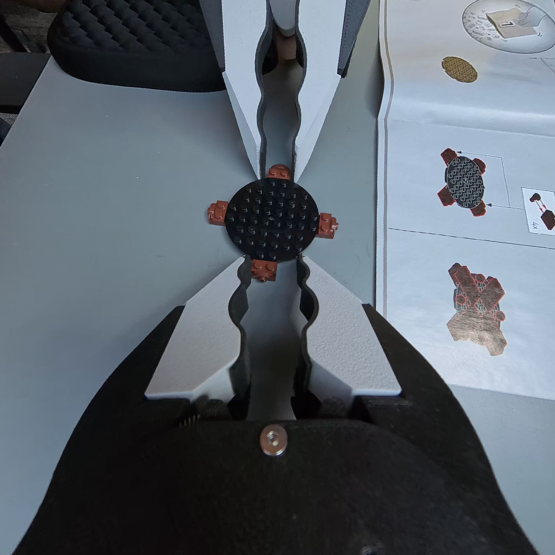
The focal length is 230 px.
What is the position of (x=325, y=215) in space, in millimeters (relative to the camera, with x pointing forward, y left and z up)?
(160, -33, 43)

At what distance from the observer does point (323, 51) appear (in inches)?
5.13

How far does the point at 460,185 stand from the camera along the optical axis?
0.173 m

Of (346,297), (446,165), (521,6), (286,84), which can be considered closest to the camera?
(346,297)

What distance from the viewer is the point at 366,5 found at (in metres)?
0.122

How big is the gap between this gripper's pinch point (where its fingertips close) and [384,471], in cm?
12.1

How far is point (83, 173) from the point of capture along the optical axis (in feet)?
0.579

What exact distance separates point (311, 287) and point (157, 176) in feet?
0.497

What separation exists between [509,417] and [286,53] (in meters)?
0.288

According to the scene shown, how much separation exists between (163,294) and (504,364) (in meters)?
0.211

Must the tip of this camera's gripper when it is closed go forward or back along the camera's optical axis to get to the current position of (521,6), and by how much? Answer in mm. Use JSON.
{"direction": "forward", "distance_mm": 82}

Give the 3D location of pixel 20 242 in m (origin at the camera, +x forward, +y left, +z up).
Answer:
(0.159, 0.176, 0.024)

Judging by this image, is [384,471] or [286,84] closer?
[384,471]

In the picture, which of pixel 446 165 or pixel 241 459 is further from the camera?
pixel 446 165

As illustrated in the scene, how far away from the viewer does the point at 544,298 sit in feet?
0.487

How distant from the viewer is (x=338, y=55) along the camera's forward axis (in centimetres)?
13.0

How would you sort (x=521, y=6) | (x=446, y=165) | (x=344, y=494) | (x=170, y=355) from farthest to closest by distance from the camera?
(x=521, y=6) > (x=446, y=165) > (x=170, y=355) > (x=344, y=494)

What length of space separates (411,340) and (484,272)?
0.070 metres

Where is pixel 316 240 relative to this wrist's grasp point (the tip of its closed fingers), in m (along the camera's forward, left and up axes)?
(0.008, -0.029, 0.013)

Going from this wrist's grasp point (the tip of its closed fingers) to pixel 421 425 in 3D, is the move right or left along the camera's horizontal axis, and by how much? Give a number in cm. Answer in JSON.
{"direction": "right", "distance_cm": 3.6}

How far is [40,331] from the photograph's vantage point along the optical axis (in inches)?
5.59

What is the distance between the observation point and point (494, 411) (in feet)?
0.426

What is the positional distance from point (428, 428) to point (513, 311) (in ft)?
0.475

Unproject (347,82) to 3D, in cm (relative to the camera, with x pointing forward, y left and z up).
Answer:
(20.6, -6.1, 17.2)

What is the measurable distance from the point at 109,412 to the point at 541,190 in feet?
0.921

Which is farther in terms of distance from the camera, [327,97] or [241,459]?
[327,97]

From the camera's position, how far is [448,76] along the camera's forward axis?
0.192 meters
